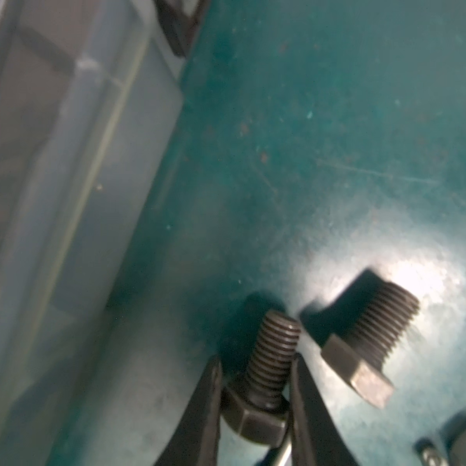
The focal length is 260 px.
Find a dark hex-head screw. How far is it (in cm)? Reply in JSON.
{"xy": [355, 355], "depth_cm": 7.7}
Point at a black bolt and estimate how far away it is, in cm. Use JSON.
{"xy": [373, 335], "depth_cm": 8.1}
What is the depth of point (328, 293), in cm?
9.2
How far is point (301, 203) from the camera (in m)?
0.088
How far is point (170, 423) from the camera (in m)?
0.097
